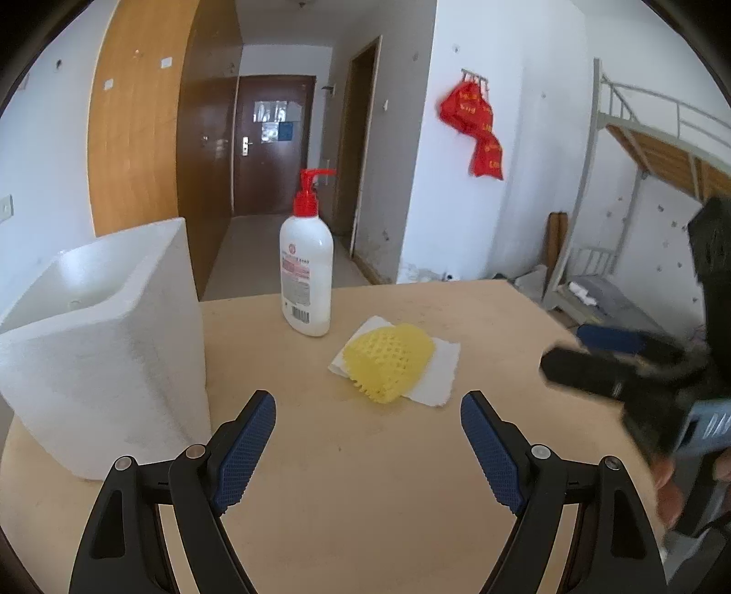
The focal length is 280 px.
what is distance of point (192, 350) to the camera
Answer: About 0.214 m
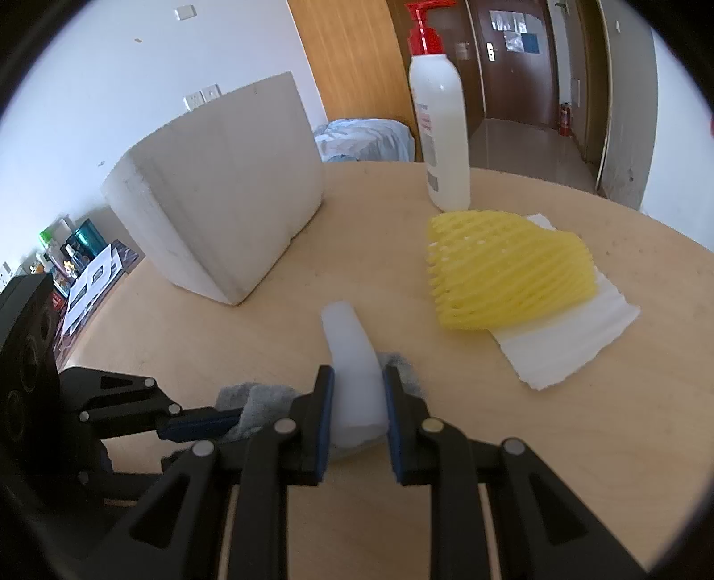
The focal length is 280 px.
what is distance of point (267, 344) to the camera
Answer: About 0.188 m
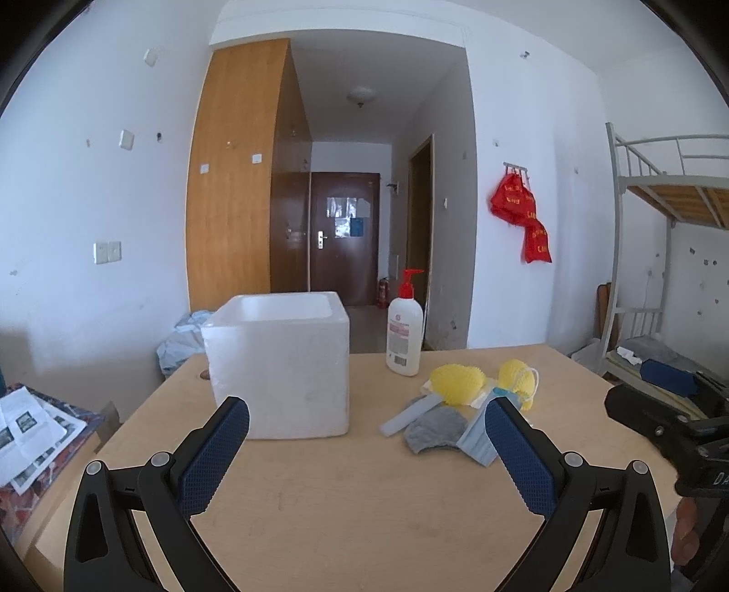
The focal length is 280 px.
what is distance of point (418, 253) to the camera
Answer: About 3.010 m
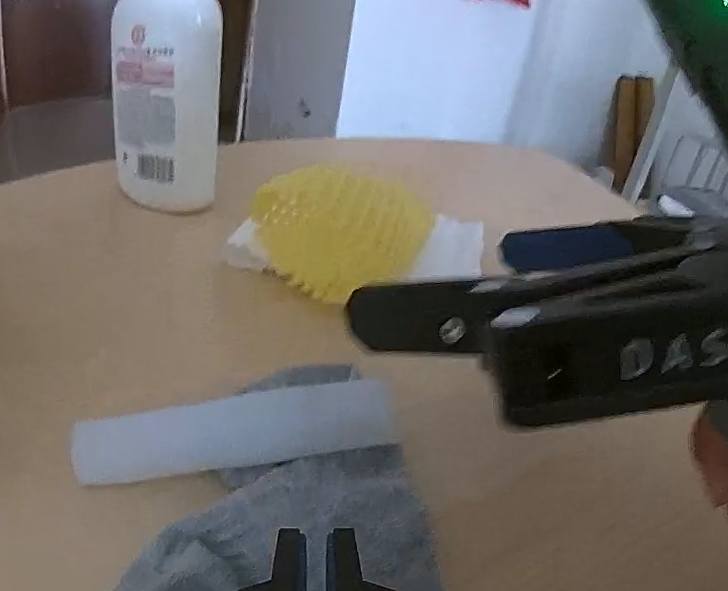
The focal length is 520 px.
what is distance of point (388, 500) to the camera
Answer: About 0.155 m
